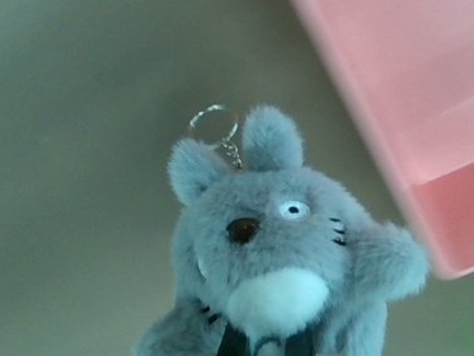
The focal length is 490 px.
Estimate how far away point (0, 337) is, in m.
0.500
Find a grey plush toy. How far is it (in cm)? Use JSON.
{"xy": [280, 254], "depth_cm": 14.9}
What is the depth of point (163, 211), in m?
0.428
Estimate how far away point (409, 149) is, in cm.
41.2
